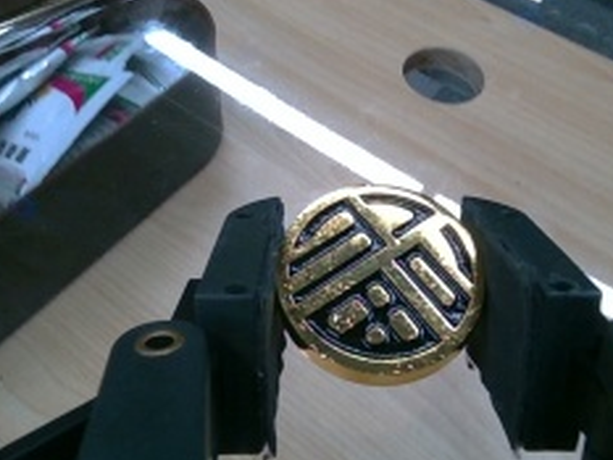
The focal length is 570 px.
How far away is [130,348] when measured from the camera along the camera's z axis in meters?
0.067

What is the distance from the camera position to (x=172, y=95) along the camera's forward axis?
241 mm

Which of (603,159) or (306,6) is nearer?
(603,159)

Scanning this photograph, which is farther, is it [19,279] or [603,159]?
[603,159]

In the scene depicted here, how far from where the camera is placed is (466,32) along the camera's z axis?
36.5 centimetres

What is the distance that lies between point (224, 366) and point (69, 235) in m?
0.185

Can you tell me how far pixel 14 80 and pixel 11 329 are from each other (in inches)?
4.28

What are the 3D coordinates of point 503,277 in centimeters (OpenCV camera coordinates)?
(2.8, 0.7, 8.0)

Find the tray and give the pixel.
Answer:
(96,169)

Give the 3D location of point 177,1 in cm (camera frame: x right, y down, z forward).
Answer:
(-6.2, -11.1, 27.2)

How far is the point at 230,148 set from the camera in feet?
0.992

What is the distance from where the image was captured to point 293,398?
23.3cm

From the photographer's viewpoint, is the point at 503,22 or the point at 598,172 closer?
the point at 598,172

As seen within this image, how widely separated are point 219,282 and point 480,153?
0.857 feet

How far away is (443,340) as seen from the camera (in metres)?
0.082

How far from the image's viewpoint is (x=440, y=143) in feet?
1.022

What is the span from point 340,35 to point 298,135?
3.57 inches

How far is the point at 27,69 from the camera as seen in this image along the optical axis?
0.257 metres
